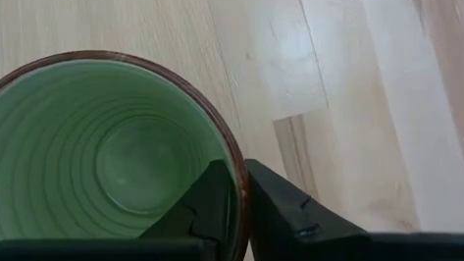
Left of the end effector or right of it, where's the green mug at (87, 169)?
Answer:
Should be left.
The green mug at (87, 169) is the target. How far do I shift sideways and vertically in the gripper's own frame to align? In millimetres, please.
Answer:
The gripper should go 65 millimetres to the left and 22 millimetres down.
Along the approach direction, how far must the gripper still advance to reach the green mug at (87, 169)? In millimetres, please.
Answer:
Something like 38 millimetres.
